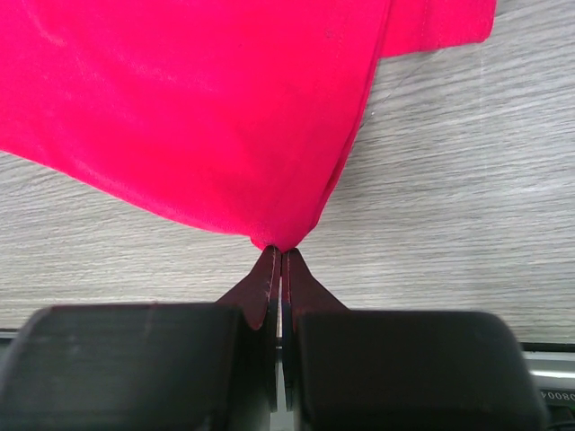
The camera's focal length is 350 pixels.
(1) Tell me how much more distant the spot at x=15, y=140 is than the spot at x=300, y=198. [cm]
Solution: 4.0
